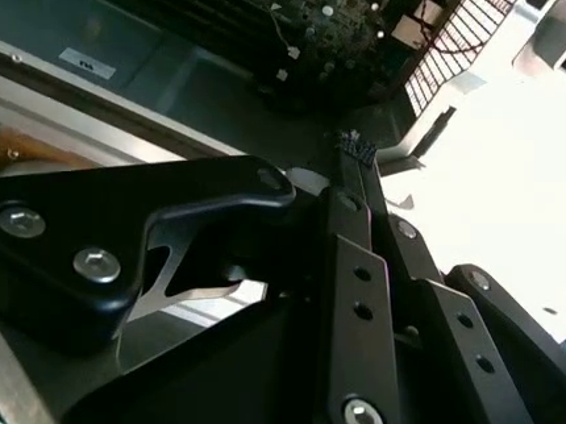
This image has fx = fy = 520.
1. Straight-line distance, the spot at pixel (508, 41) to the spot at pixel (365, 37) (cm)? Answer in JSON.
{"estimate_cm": 16.5}
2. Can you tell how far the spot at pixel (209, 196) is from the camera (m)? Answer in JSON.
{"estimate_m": 0.100}
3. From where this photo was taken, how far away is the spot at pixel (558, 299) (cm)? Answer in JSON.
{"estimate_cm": 57.8}
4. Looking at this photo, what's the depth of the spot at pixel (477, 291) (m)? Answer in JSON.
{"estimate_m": 0.112}
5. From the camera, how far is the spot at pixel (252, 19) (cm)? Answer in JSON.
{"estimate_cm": 39.5}
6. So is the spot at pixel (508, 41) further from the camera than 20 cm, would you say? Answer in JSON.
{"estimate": true}
